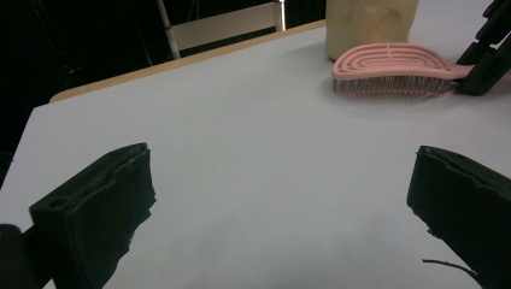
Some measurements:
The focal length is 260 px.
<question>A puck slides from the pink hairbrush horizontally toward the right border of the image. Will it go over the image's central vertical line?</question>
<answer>no</answer>
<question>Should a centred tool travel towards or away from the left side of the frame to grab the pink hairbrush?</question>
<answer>away from</answer>
